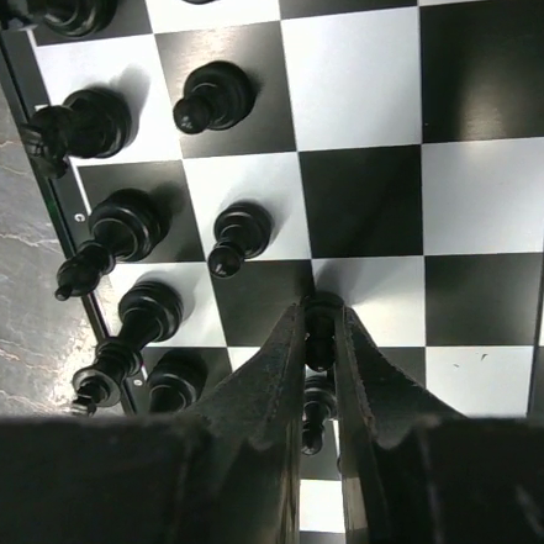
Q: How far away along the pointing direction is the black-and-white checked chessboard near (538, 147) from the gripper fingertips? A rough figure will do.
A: 2 centimetres
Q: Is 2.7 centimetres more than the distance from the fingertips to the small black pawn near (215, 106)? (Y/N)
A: N
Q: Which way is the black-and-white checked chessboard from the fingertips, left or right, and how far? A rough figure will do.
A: right by 5 centimetres
